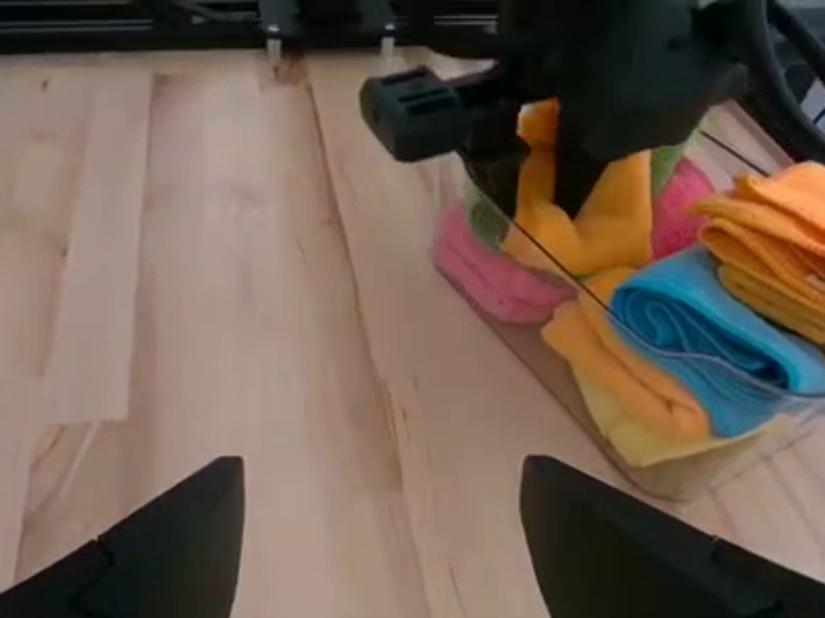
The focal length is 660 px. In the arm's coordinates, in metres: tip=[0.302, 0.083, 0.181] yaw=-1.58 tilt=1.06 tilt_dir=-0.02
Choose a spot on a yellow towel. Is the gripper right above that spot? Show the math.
Yellow towel: pixel (605, 211)
Spot straight below the gripper: below the image
Error right in the image ≈ 0.124 m
Error up in the image ≈ 0.213 m
Image right, in the arm's axes = (cos(yaw), sin(yaw)) = (cos(-1.58), sin(-1.58)) = (-0.009, -1.000)
Image up, in the arm's axes = (-sin(yaw), cos(yaw)) = (1.000, -0.009)
Move = error right × image right + error up × image up = 0.124 × (-0.009, -1.000) + 0.213 × (1.000, -0.009) = (0.212, -0.126) m
New position = tip + move = (0.302, 0.083) + (0.212, -0.126) = (0.514, -0.043) m
Length of the move = √(0.212² + (-0.126)²) = 0.247 m
Lined up (within 0.02 m)? 0.247 ≥ 0.02, so no
